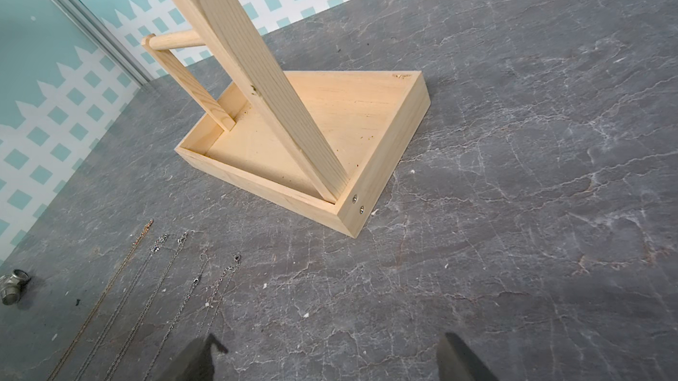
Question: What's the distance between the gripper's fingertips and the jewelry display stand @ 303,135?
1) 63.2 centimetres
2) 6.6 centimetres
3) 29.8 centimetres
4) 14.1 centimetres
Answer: 4

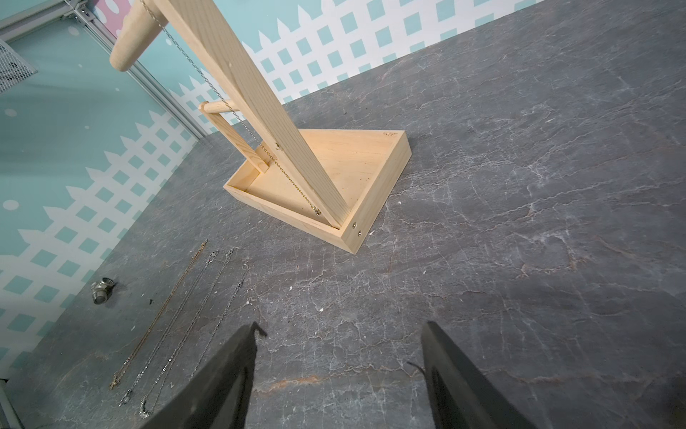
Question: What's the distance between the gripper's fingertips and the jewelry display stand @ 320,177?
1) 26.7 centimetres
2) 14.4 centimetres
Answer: 2

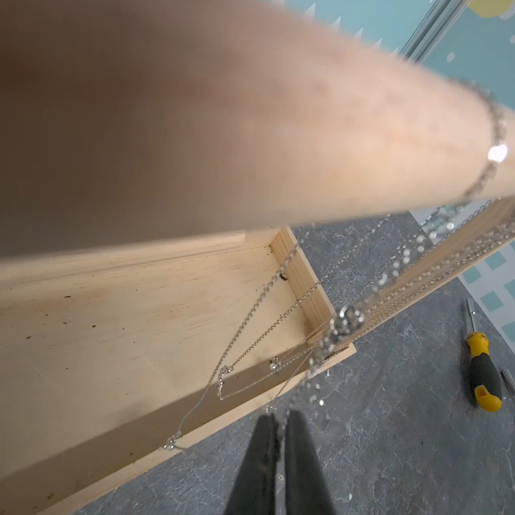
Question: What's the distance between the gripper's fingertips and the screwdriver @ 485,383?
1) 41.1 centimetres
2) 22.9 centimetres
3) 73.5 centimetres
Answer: 1

